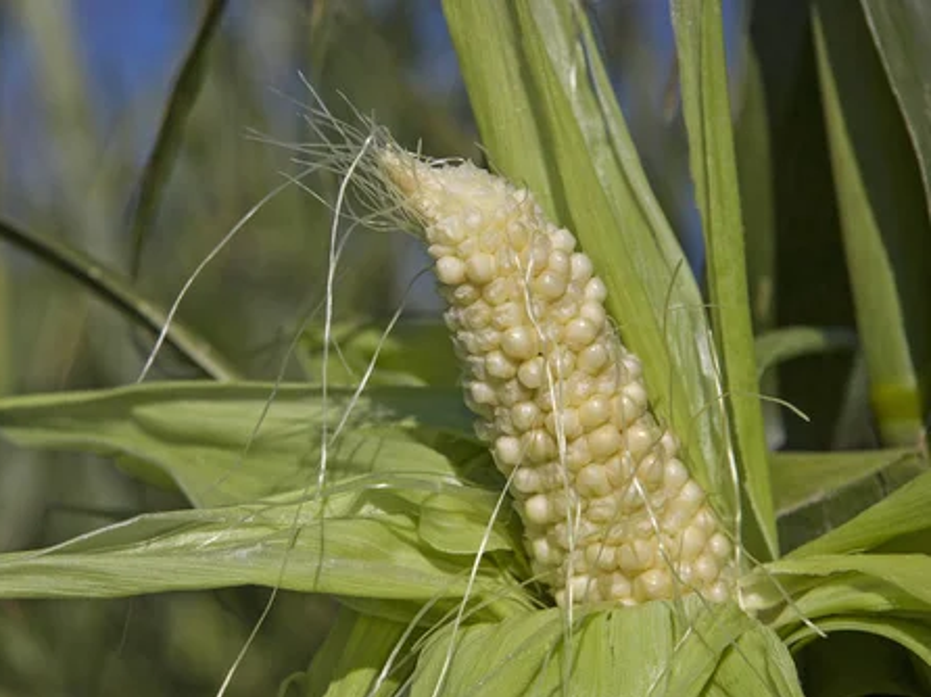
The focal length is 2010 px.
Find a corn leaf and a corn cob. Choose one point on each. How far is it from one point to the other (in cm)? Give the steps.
Corn leaf: pixel (207, 558), depth: about 49.1 cm
Corn cob: pixel (556, 391), depth: about 48.2 cm
Gap across the image: about 9.3 cm
Depth gap = 49.1 - 48.2 = 0.9 cm
Straight-line distance = sqrt(gap across the image^2 + depth gap^2) = sqrt(9.3^2 + 0.9^2) = 9.3 cm
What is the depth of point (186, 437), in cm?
58.1
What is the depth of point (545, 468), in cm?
49.5
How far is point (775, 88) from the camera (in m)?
0.627
